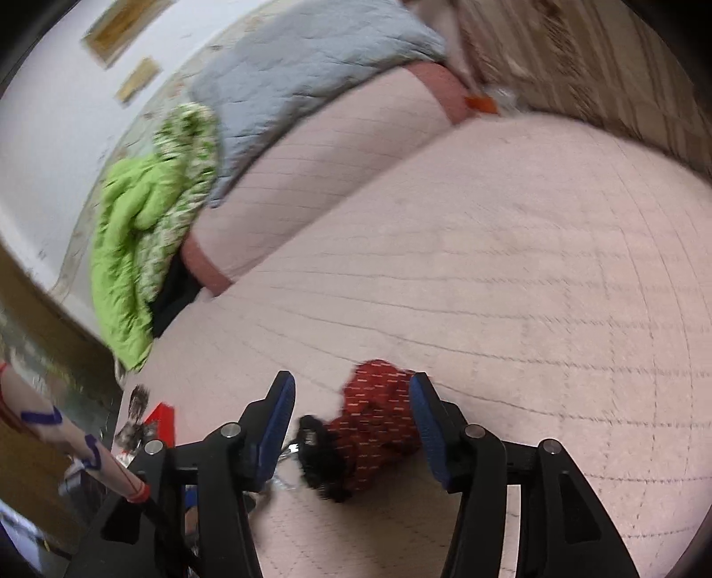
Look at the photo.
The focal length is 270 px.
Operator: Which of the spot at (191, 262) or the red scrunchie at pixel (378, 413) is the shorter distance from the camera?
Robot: The red scrunchie at pixel (378, 413).
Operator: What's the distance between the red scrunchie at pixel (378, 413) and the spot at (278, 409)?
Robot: 94 mm.
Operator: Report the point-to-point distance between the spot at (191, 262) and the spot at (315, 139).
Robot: 424 mm.
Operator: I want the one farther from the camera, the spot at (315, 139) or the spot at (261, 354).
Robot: The spot at (315, 139).
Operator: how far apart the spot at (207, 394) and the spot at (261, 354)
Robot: 123 mm.
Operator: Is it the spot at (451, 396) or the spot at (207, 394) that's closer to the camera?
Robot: The spot at (451, 396).
